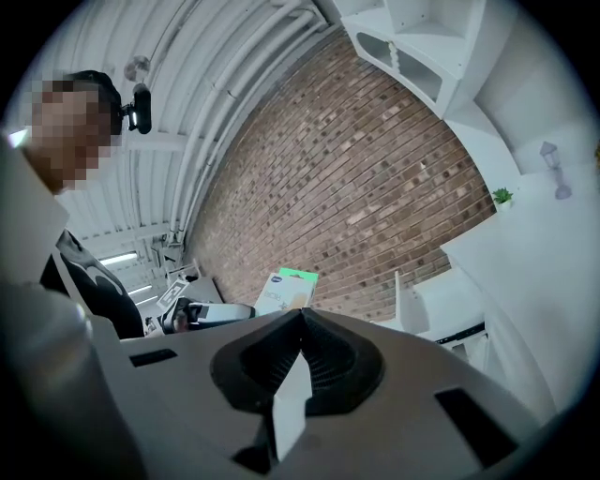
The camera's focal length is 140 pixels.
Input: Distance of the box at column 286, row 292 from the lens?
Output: 192 mm
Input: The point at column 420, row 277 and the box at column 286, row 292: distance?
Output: 884 mm
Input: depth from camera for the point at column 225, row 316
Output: 158 mm
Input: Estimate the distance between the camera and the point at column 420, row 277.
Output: 678 mm
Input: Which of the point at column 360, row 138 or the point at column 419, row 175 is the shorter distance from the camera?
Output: the point at column 419, row 175
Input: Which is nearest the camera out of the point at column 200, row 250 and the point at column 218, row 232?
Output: the point at column 218, row 232
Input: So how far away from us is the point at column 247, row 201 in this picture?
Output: 1346 mm
